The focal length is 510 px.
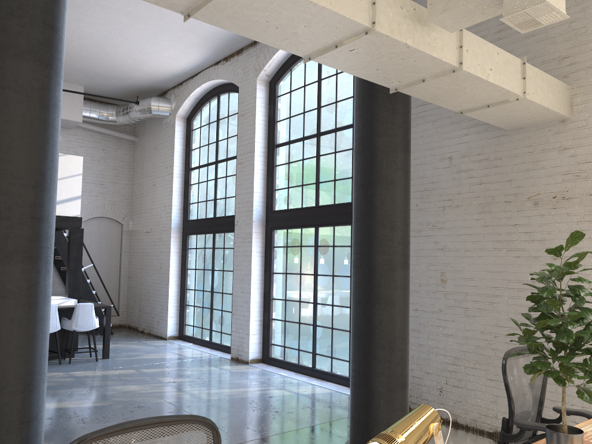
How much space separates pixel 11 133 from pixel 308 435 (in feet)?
12.2

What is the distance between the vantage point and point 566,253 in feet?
15.0

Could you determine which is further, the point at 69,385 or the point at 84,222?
the point at 84,222

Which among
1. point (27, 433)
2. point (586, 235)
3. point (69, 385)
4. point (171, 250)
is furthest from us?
point (171, 250)

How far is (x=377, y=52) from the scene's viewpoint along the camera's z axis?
3.29 m

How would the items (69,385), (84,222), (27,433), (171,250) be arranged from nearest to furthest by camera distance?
1. (27,433)
2. (69,385)
3. (171,250)
4. (84,222)

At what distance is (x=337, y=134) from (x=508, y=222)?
3134 mm

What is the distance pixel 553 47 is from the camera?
478 centimetres

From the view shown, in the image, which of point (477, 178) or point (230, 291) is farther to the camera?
point (230, 291)

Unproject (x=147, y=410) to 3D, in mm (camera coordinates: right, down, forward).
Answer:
(-1630, 1980, 5614)

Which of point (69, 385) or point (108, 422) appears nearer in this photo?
point (108, 422)

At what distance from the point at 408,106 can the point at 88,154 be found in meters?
9.45

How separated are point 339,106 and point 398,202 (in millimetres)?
3345

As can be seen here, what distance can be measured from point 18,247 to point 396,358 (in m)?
3.10

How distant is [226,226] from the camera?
9.59 m

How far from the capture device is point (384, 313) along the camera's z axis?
4.44 meters

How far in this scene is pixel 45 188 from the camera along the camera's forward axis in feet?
9.04

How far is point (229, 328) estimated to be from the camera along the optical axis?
9399 mm

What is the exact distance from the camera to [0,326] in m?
2.55

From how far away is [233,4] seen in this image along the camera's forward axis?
2718 millimetres

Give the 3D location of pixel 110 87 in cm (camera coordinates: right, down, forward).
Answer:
(-406, -313, 1124)

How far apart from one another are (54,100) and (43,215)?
637mm

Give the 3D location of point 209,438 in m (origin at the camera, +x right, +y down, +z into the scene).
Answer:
(-0.32, 0.78, 1.91)
